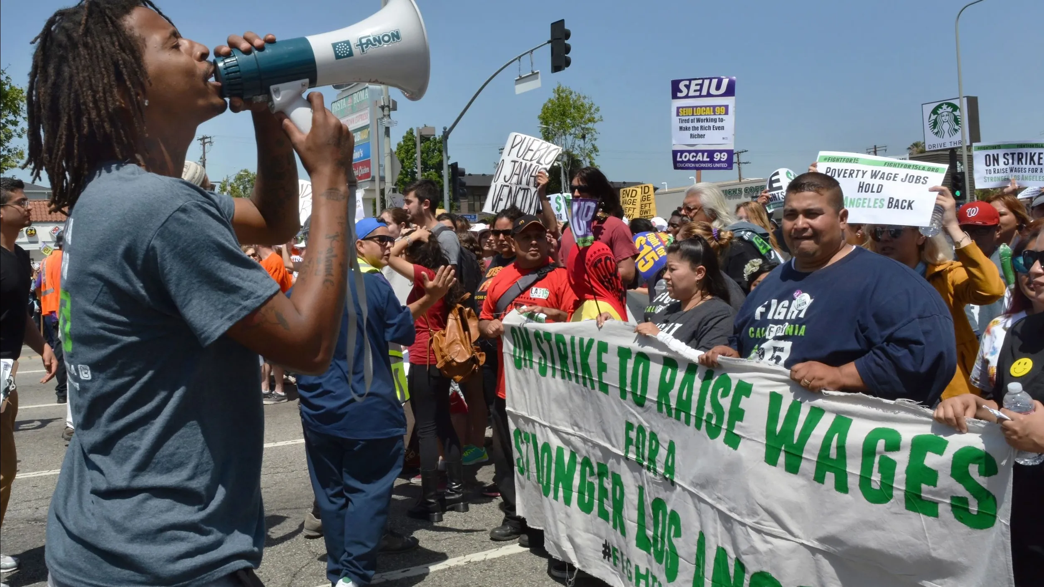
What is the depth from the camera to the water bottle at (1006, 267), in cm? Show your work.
Edge pixels: (1004, 243), (1010, 286)
True span across the view ≈ 26.6 cm
Span in pixels = √((1010 − 1004)² + (286 − 243)²) = 43 px
Focal length ≈ 830 px
Distance = focal length × true span ÷ span in pixels = 830 × 26.6 ÷ 43 = 513.4 cm
